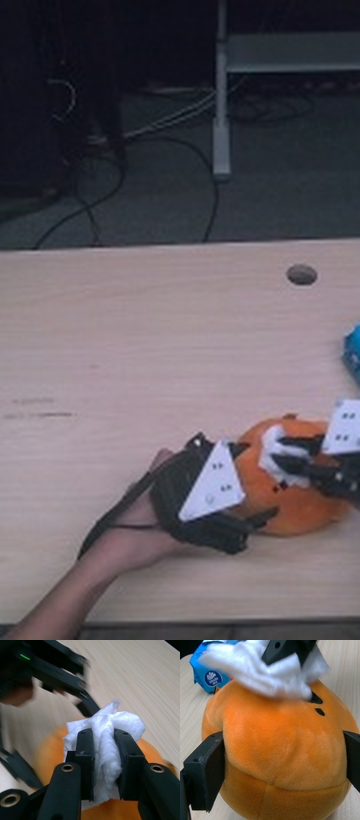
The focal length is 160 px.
Compared with point (66, 720), is point (128, 794) farther from the camera?
no

Could you figure out which of point (147, 721) and point (152, 686) is farther away?
Point (152, 686) is farther.

How far do you reckon point (128, 794) is from point (65, 773)?
About 1.2 in apart.

When you look at this picture and think about how far things are from the camera, which would you say is nearer, point (49, 695) or point (65, 773)?
Point (65, 773) is in front.

Point (33, 725) is how far from the camera?
9.8 in.

Estimate, in the real 3D scene, the distance from point (147, 721) to point (33, 725).
Looks like 7.8 in.

